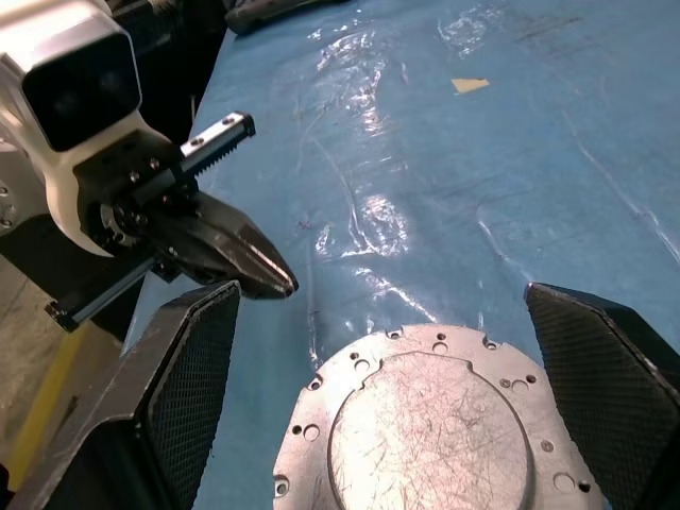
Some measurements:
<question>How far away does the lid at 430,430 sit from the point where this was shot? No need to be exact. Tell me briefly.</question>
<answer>The lid at 430,430 sits about 108 millimeters away.</answer>
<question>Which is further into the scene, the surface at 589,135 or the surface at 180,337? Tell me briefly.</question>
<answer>The surface at 589,135 is farther.</answer>
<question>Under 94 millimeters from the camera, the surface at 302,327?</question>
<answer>No.</answer>
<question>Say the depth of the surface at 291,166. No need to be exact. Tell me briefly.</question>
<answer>Somewhere near 344 millimeters.</answer>
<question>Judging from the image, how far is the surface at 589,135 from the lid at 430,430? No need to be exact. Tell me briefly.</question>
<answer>About 234 millimeters apart.</answer>
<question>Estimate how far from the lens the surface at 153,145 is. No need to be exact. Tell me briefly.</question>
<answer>Roughly 174 millimeters from the viewpoint.</answer>
